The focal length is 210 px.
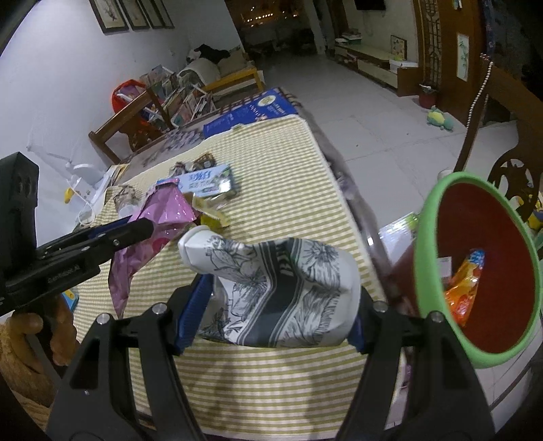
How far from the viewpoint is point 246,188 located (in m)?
0.368

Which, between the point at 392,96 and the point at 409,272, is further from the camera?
the point at 392,96

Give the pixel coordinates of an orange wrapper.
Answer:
(465, 288)

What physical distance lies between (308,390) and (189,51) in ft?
12.450

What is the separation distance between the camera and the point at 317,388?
0.157m

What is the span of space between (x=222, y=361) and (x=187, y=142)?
0.592 metres

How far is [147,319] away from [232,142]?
0.462 meters

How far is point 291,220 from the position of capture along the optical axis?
299 millimetres

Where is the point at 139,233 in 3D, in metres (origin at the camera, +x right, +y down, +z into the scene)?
(-0.106, 0.017, 0.146)

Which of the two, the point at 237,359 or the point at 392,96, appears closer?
the point at 237,359

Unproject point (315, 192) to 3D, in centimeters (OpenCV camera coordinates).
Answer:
(7.0, -3.1, 31.7)

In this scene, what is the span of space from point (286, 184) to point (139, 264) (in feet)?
0.834

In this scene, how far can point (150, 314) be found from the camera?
6.8 cm

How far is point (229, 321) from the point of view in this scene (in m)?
0.094

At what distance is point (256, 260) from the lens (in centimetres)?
9.4

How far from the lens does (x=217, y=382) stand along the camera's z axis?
185 mm

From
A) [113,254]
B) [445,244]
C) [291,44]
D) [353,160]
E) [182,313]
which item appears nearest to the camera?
[182,313]

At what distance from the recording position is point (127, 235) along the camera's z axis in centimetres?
13.4
